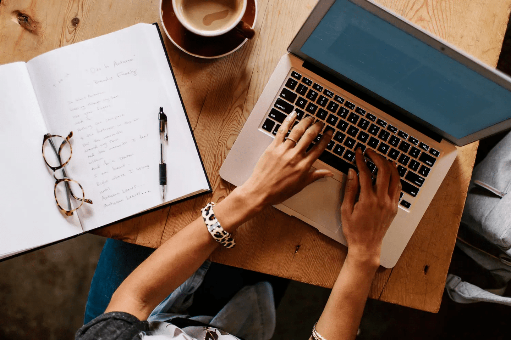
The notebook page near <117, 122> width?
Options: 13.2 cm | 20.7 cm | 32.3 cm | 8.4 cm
20.7 cm

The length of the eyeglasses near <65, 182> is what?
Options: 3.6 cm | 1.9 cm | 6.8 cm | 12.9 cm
12.9 cm

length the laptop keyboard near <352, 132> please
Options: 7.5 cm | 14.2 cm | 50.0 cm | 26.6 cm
26.6 cm

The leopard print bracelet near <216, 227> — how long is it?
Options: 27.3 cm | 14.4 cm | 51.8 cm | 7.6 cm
7.6 cm

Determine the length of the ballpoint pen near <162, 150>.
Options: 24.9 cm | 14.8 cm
14.8 cm

